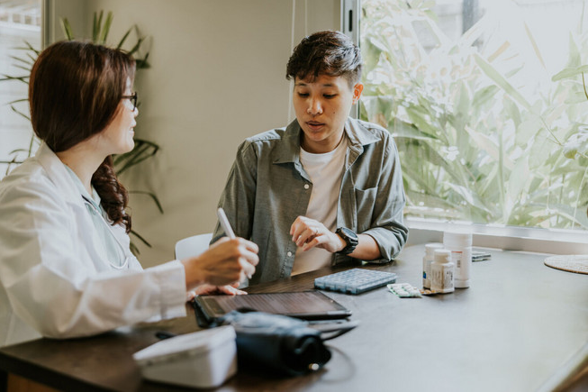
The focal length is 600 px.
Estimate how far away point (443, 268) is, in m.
1.448
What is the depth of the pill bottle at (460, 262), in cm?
152.5
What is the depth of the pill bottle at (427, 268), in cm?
151.1
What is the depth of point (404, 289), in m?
1.439
